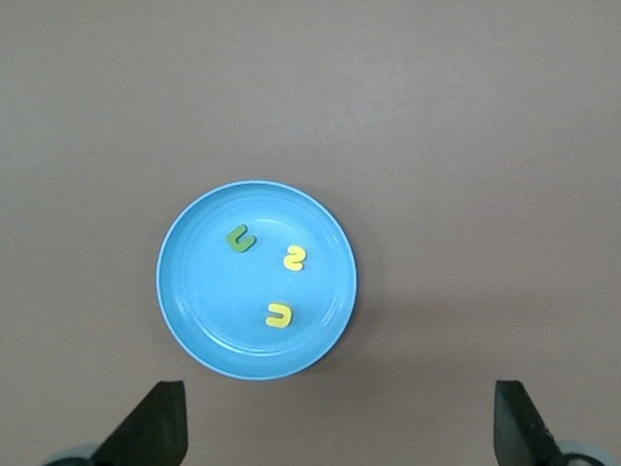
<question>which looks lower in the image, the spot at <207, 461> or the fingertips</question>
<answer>In the image, the spot at <207, 461> appears lower than the fingertips.</answer>
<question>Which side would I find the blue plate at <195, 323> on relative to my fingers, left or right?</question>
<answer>Confirmed: left.</answer>
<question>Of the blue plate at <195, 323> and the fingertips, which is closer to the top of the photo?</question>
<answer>The blue plate at <195, 323> is nearer the top of the photo than the fingertips.</answer>
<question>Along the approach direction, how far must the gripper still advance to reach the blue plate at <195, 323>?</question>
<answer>35.8 cm in the pointing direction.</answer>
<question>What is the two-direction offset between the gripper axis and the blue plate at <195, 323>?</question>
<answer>Go 17.4 cm to the left and 10.1 cm down.</answer>
